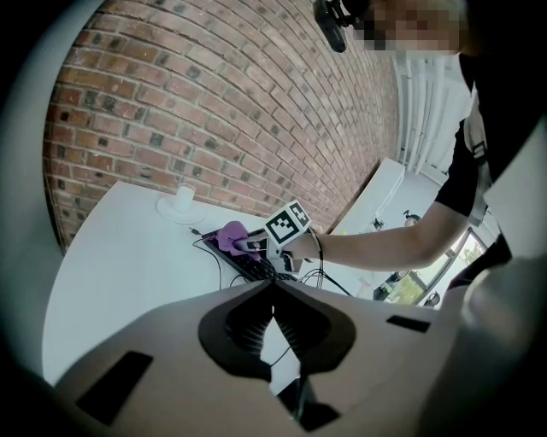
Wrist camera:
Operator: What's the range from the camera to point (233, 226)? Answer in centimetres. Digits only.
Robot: 34.6
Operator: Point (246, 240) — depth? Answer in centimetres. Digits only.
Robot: 30.7
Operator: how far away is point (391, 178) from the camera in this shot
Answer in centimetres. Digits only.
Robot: 111.9
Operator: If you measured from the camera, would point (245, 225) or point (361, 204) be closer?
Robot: point (245, 225)
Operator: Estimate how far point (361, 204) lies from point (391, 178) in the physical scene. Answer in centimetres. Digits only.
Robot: 45.5
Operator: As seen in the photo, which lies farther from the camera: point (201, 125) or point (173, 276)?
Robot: point (201, 125)
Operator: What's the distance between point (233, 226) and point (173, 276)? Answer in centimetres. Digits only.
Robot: 19.0
